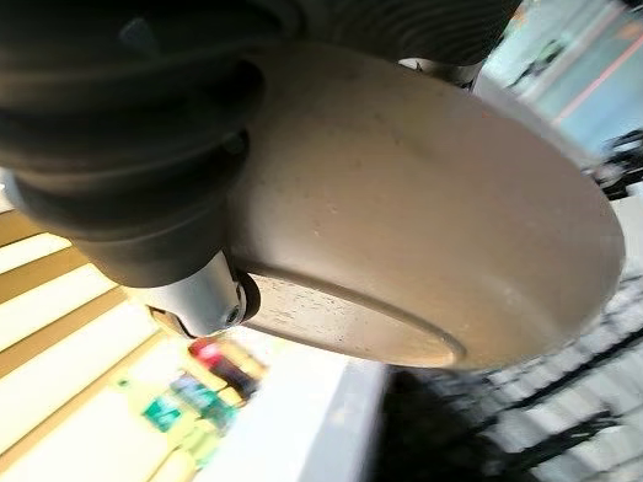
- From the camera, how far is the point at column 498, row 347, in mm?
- About 107 mm
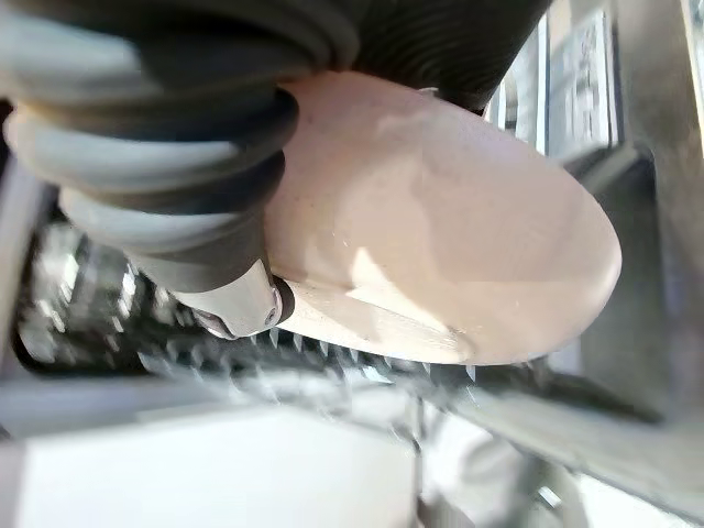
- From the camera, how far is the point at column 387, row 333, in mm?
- About 142 mm
